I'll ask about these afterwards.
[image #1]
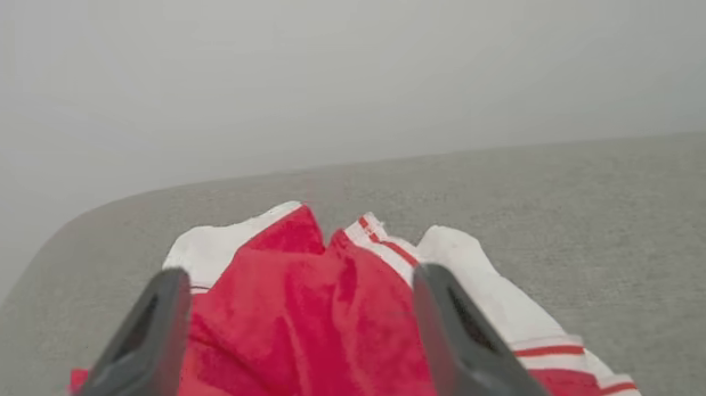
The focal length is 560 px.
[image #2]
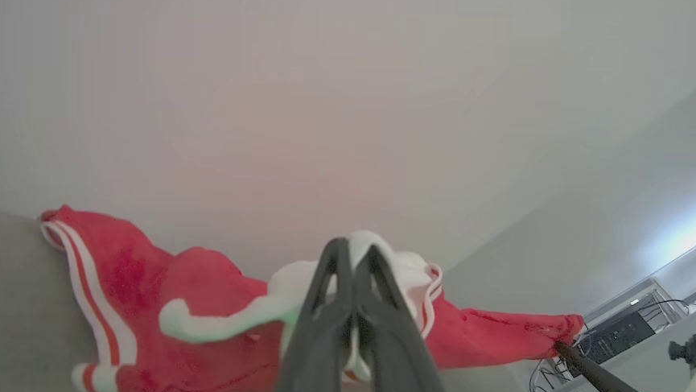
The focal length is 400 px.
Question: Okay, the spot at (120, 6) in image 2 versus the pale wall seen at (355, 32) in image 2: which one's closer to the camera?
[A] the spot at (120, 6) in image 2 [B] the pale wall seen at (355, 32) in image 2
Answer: [A]

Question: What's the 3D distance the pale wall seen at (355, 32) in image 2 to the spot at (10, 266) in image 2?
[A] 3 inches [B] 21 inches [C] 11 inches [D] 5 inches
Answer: [C]

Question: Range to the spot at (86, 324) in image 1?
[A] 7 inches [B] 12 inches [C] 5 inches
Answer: [B]

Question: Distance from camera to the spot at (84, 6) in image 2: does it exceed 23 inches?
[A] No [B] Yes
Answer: [A]

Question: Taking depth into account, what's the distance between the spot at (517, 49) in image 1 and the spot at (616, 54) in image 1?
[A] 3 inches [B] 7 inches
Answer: [A]

